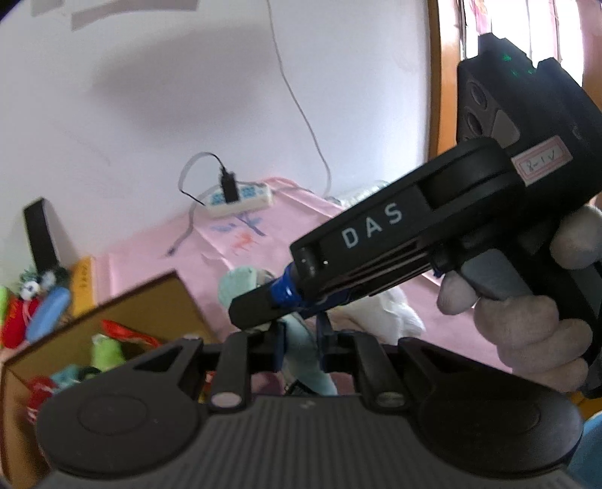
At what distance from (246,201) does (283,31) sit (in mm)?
515

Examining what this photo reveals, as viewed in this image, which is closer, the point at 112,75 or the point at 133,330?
the point at 133,330

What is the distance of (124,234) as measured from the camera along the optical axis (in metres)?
0.593

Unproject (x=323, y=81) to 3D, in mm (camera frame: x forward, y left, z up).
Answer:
(789, -42, 542)

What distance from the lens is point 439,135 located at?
4.249 feet

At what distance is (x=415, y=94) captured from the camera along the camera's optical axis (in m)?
1.117

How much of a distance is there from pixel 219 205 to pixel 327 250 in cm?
61.0

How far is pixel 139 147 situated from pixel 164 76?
0.590ft

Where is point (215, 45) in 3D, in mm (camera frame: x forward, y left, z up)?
(533, 236, 511)

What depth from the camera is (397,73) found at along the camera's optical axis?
3.229 feet

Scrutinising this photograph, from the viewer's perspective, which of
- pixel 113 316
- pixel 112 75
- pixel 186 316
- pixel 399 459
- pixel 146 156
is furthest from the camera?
pixel 146 156

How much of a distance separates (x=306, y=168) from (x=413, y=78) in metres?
0.737

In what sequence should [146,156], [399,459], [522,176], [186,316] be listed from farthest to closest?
1. [146,156]
2. [186,316]
3. [522,176]
4. [399,459]

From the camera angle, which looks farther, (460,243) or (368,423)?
(460,243)

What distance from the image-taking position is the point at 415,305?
382 millimetres

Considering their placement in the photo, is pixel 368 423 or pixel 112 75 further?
pixel 112 75

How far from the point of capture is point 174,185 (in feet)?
2.094

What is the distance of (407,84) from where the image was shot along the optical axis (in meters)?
1.055

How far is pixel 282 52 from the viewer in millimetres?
657

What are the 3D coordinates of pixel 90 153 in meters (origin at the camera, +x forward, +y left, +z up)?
(0.458, 0.495, 0.217)

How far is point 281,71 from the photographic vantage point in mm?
687

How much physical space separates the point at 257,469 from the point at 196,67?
74.2cm

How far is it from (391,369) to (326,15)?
3.245ft
